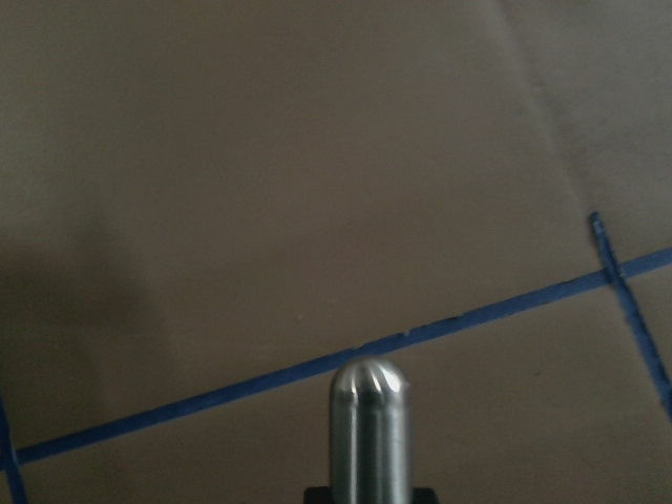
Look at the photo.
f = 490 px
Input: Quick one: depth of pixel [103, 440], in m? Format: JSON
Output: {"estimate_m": 0.306}
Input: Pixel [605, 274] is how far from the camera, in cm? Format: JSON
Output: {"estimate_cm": 29.8}
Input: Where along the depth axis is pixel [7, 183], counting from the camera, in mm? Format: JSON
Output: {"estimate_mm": 328}
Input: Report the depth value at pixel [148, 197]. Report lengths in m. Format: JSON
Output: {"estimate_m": 0.321}
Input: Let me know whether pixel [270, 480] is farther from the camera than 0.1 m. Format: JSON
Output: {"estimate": true}
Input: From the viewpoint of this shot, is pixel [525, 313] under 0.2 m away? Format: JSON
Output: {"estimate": false}
